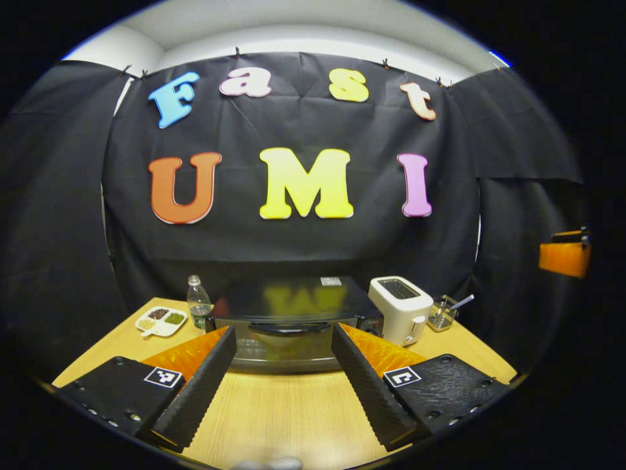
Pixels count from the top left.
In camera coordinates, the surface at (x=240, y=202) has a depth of 66.5 centimeters.
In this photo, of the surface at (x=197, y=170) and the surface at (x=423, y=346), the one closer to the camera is the surface at (x=423, y=346).
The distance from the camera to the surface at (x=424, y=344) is 42.4 centimeters.
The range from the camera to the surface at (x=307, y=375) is 35.2 centimeters.
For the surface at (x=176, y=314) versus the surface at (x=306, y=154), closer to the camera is the surface at (x=176, y=314).
